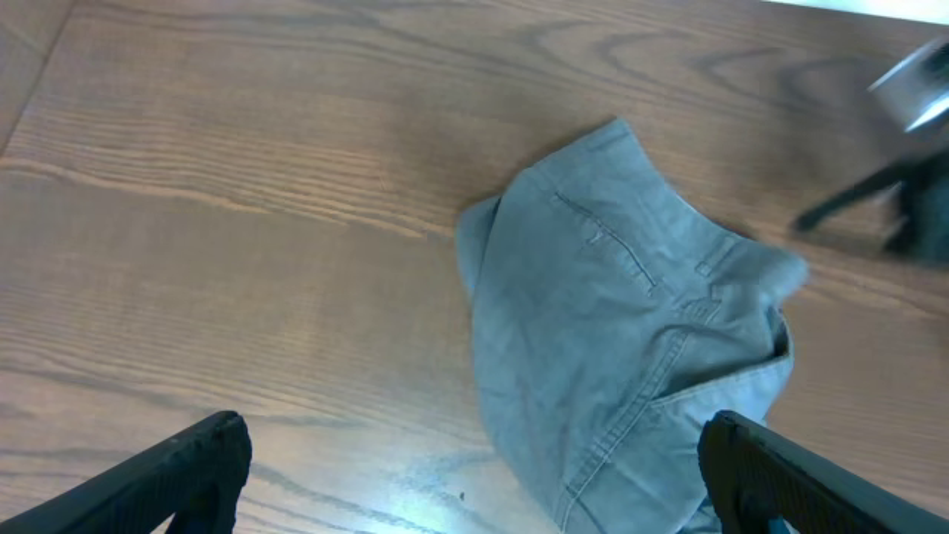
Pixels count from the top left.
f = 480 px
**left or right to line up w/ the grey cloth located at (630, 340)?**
Right.

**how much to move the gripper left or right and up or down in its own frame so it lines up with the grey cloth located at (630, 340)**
13.2 cm to the right, 16.8 cm down.

